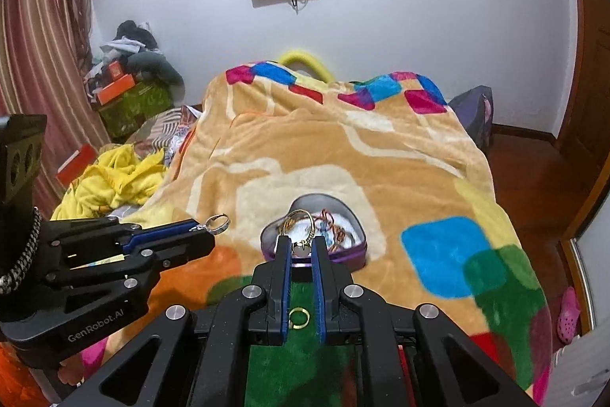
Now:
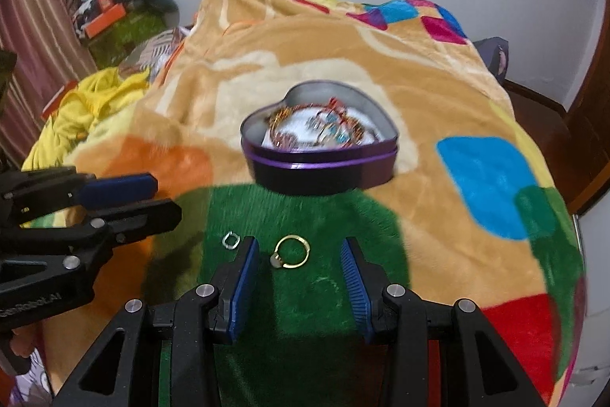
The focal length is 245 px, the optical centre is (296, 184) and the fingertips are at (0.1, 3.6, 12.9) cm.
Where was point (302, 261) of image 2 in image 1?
[305, 323]
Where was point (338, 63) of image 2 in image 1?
[329, 168]
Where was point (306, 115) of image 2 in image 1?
[305, 222]
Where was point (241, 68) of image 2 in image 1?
[252, 173]
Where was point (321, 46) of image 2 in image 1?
[315, 152]
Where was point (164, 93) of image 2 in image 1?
[191, 193]
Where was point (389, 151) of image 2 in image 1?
[361, 250]
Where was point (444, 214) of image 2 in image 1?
[402, 287]
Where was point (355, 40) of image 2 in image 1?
[343, 143]
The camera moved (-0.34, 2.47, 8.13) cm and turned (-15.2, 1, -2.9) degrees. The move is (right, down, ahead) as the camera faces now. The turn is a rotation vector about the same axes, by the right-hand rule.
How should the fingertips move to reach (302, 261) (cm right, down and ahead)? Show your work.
Same point in image 1: (305, 323)
Lens distortion: too large to triangulate
Depth ≈ 12.5 cm
Right of the camera ≈ 0.3 cm
Down from the camera ≈ 4.1 cm
Offset = (right, down, depth) − fingertips = (0.3, 4.1, 12.5) − (0.1, 3.6, 12.9) = (0.2, 0.5, -0.4) cm
Is that point where the fingertips would close? yes
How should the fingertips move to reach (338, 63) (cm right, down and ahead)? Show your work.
Same point in image 1: (329, 168)
Lens distortion: too large to triangulate
Depth ≈ 24.5 cm
Right of the camera ≈ 4.6 cm
Down from the camera ≈ -13.4 cm
Offset = (right, down, depth) − fingertips = (4.6, -13.4, 24.5) − (0.1, 3.6, 12.9) = (4.5, -17.0, 11.6) cm
Is that point where the fingertips would close? no
